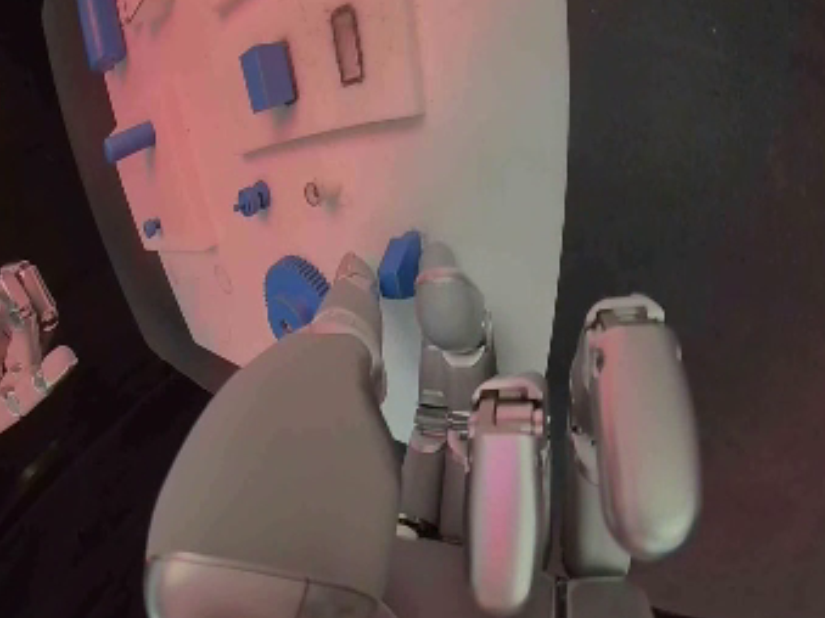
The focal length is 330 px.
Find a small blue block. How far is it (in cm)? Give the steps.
Location: (266, 69)
Edges: (262, 43), (274, 105)
Size in pixels = √((274 - 262)² + (105 - 43)²) = 63 px
Physical size ≈ 2.3 cm
Distance = focal length × physical size / size in pixels = 330 × 2.3 / 63 = 12.0 cm
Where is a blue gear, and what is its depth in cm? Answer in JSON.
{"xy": [295, 288], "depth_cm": 19.3}
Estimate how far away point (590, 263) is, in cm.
11.6
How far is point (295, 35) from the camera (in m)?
0.12
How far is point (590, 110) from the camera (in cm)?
9.0
